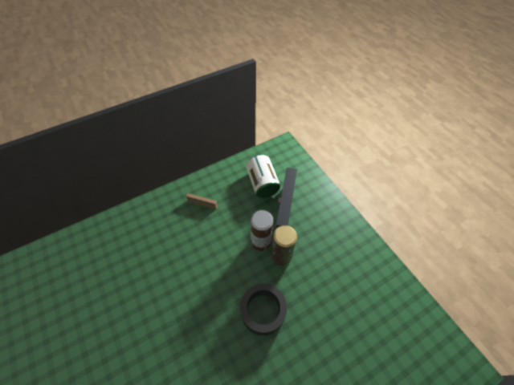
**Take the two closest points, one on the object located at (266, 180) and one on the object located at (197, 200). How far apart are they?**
about 0.11 m

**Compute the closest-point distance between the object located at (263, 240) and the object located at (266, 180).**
about 0.11 m

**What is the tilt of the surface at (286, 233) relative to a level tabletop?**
about 0 deg

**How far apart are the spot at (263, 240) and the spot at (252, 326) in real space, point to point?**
about 0.20 m

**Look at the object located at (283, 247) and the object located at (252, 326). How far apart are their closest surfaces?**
about 0.07 m

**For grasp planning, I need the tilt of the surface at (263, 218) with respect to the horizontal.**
about 0 deg

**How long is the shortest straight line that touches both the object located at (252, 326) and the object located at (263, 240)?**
about 0.10 m

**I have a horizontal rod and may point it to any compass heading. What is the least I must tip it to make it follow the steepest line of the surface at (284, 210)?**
about 0 deg

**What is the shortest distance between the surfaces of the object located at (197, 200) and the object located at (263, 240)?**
about 0.14 m

